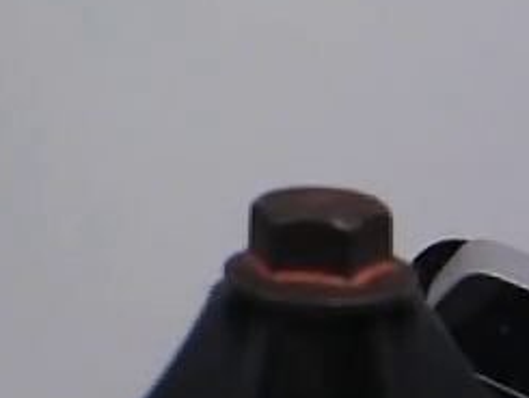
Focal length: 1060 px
> Range to the bolt near x=320, y=234? Roughly is fine. Tell me briefly.
That's 11 centimetres.
